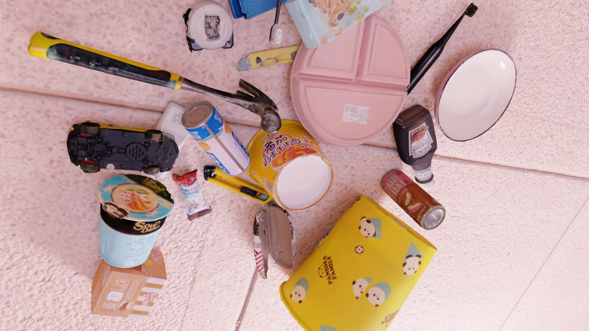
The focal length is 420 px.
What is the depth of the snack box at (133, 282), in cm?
72.5
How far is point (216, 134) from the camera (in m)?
0.637
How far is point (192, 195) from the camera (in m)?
0.707
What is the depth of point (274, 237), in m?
0.776
